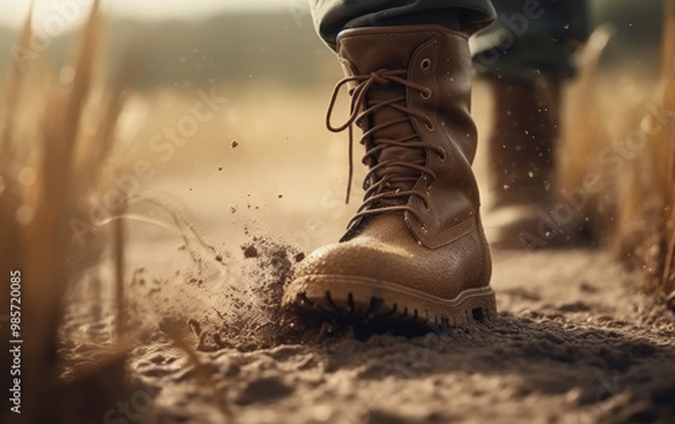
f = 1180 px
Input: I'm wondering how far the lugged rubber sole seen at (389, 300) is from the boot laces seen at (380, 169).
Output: Around 0.19 m.
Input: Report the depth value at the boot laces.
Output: Around 1.23 m.
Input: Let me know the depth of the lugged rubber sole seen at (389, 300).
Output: Around 1.10 m.
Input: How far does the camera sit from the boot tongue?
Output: Around 1.21 m.
